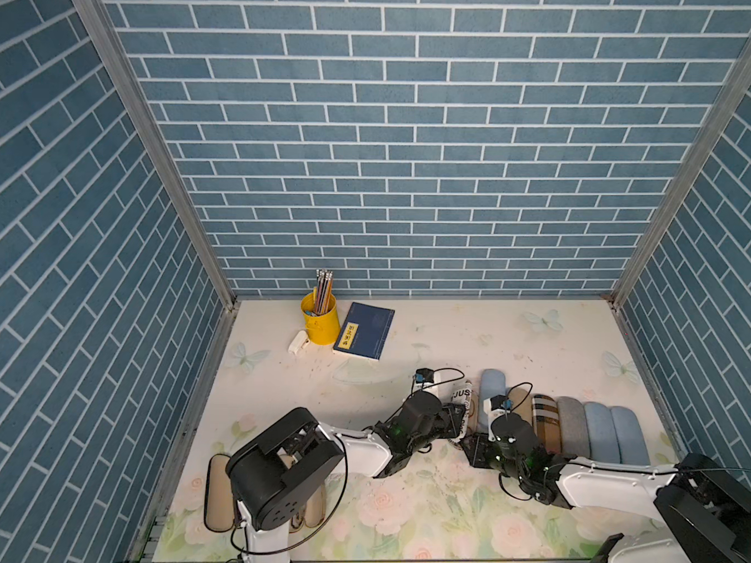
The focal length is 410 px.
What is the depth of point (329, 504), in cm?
85.2
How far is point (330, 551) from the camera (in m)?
0.80
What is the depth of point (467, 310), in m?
1.22
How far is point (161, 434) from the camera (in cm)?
94.3
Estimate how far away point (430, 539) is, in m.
0.81
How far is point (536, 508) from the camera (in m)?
0.85
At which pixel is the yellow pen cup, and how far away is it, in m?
(321, 329), 1.063 m
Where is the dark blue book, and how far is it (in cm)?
(364, 331), 113.5 cm
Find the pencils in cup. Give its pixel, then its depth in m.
(324, 279), 1.042 m
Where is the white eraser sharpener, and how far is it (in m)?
(301, 341), 1.085 m
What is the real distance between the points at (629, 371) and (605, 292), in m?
0.29
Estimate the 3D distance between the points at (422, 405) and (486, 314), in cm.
55.8
